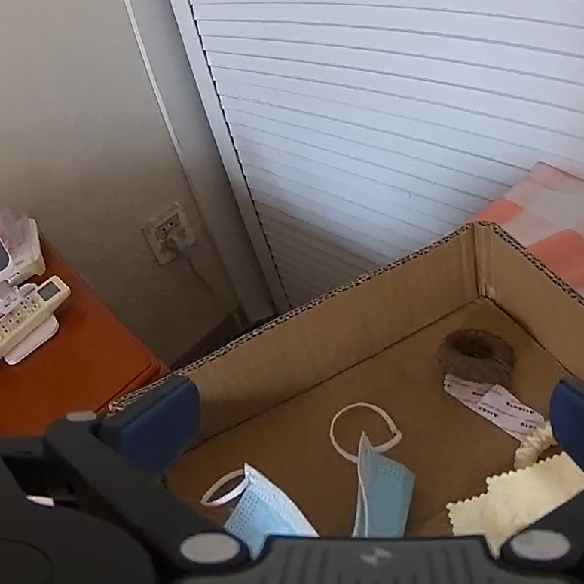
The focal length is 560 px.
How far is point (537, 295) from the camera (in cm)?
30.8
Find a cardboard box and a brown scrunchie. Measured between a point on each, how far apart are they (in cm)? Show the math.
Cardboard box: pixel (274, 388), depth ≈ 31.8 cm
Brown scrunchie: pixel (471, 354), depth ≈ 32.1 cm
Gap across the image ≈ 11.6 cm
Depth gap = 32.1 − 31.8 = 0.3 cm
Straight-line distance = √(gap across the image² + depth gap²) = √(11.6² + 0.3²) = 11.6 cm
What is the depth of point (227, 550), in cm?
5.9
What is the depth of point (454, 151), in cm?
56.3
